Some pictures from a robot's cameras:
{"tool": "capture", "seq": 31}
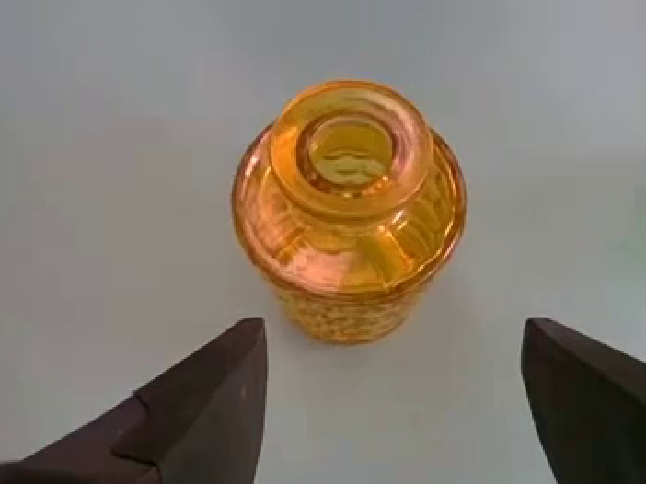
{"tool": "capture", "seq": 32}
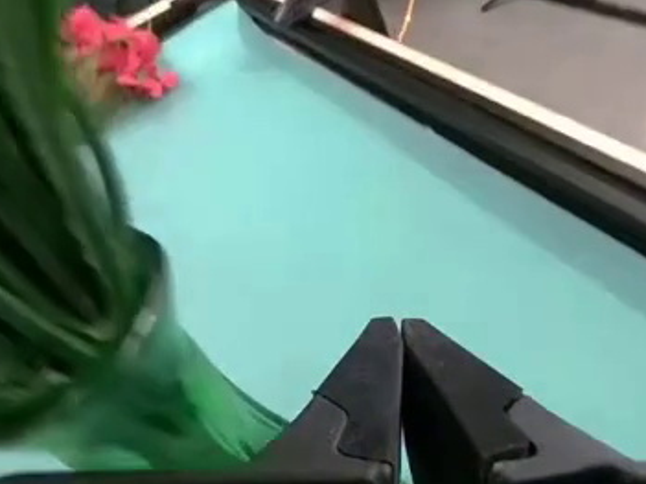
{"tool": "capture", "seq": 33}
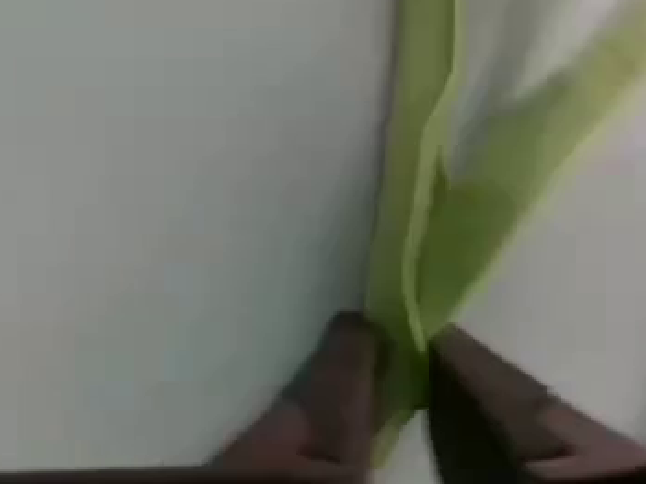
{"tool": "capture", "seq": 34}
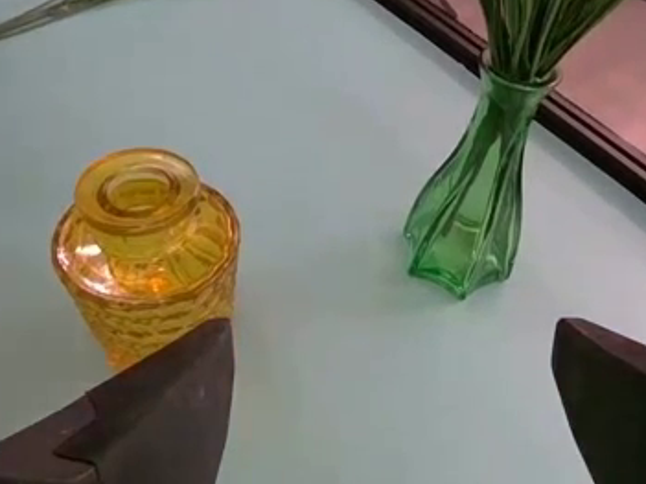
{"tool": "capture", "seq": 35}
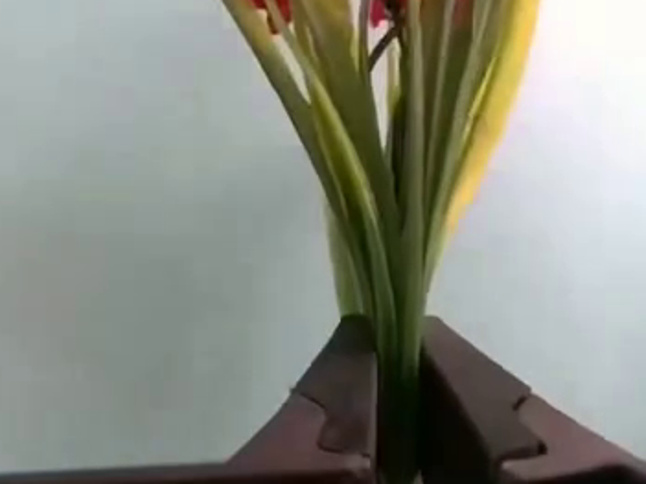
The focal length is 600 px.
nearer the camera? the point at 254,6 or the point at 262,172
The point at 254,6, I think.
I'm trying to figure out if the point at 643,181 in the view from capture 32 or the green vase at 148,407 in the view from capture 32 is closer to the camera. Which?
Closer: the green vase at 148,407 in the view from capture 32
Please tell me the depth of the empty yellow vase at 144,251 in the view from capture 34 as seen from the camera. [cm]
Maybe 21.9 cm.
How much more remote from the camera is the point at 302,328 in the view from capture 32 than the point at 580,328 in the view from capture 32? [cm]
By about 4.7 cm.
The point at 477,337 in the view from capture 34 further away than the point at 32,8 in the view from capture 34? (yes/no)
no
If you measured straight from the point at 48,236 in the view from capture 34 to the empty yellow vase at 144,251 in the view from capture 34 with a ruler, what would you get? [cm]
Straight line: 14.5 cm.
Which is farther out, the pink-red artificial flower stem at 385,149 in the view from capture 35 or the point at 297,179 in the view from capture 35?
Farther: the point at 297,179 in the view from capture 35
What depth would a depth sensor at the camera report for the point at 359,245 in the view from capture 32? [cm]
About 26.1 cm from the camera.
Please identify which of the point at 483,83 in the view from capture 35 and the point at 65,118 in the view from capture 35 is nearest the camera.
Should be the point at 483,83 in the view from capture 35.
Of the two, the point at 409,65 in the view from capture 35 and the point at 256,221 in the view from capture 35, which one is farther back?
The point at 256,221 in the view from capture 35 is further away.
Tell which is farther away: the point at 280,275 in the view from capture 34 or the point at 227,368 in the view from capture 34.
The point at 280,275 in the view from capture 34 is the farther one.
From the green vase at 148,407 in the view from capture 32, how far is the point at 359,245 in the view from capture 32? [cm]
I'd say 16.1 cm.
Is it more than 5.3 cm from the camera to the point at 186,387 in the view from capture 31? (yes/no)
yes
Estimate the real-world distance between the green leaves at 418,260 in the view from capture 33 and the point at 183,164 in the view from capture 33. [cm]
Roughly 4.4 cm in a straight line.
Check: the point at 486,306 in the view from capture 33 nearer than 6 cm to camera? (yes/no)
no
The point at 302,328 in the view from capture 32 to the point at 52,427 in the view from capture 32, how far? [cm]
I get 14.3 cm.
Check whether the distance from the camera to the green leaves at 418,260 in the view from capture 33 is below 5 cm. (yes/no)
no
